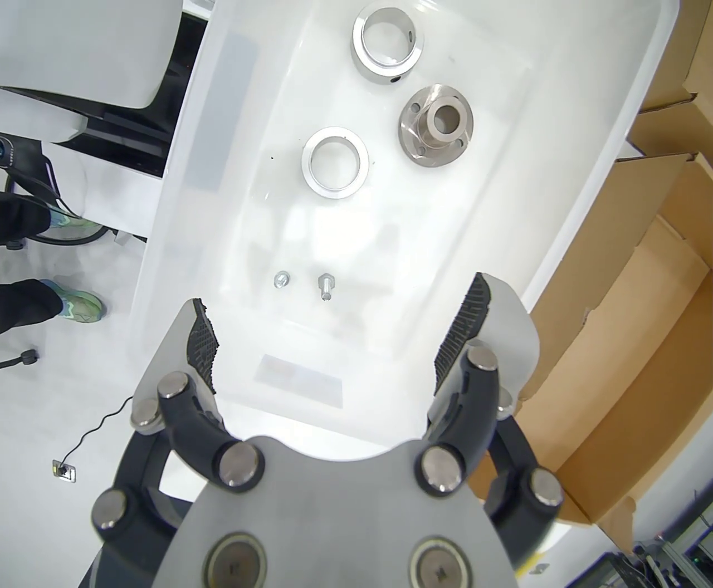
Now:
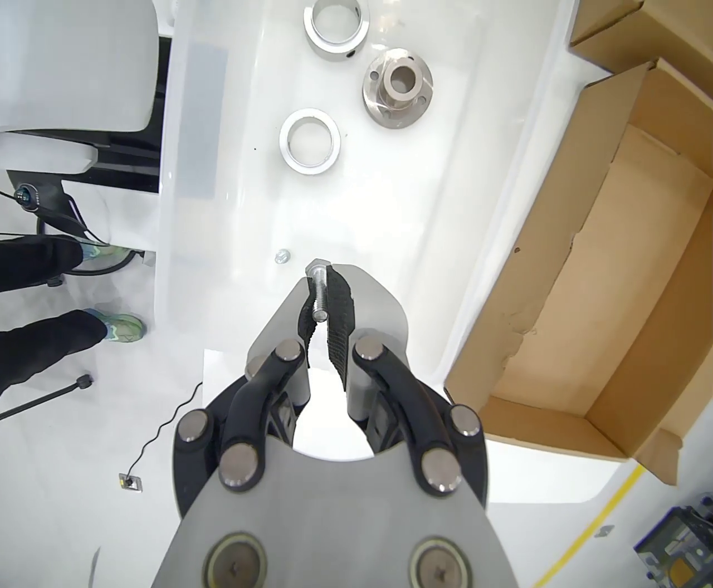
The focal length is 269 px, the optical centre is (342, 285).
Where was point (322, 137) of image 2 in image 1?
[349, 161]
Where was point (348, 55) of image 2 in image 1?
[393, 80]
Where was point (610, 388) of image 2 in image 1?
[582, 452]
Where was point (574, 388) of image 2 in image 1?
[549, 448]
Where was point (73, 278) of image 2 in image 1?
[35, 244]
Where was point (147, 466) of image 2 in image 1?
[85, 456]
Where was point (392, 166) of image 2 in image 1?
[415, 204]
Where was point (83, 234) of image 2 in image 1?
[55, 201]
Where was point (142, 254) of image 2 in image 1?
[116, 232]
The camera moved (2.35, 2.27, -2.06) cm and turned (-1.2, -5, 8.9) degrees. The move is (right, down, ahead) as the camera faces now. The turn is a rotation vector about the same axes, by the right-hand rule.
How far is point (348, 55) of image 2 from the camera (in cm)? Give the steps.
In image 1: (393, 80)
Lens distortion: too large to triangulate
Estimated depth ≈ 19.8 cm
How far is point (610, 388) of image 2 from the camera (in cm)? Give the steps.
In image 1: (582, 452)
Lens distortion: too large to triangulate
Estimated depth ≈ 29.4 cm
